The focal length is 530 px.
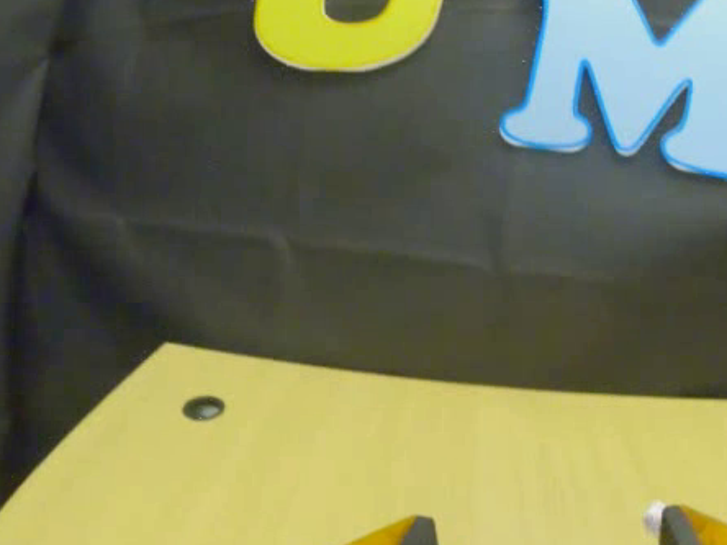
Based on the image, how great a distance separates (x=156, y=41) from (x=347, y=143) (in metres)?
0.453

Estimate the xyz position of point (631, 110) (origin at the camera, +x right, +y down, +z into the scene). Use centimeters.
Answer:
(35.9, -26.9, 63.5)

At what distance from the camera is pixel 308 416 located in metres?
0.686

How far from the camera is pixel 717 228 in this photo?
0.638m

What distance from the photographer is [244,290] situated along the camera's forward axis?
2.892ft

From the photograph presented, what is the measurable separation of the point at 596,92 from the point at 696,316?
0.421 m

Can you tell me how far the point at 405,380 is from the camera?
0.785 meters

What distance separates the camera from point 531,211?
71.7 cm

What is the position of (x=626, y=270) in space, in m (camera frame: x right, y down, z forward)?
(0.382, -0.006, 0.697)

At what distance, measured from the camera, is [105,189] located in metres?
0.918

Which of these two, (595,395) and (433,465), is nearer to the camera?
(433,465)

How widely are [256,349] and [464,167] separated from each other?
494 mm

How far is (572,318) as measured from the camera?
2.425 feet

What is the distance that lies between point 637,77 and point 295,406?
0.712 m

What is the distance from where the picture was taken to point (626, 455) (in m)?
0.586

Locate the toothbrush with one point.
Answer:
[654, 519]

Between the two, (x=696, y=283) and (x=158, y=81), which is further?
(x=158, y=81)

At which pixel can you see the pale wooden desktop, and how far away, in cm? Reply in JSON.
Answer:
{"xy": [405, 470], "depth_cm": 58.1}

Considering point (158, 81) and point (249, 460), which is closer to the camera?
point (249, 460)
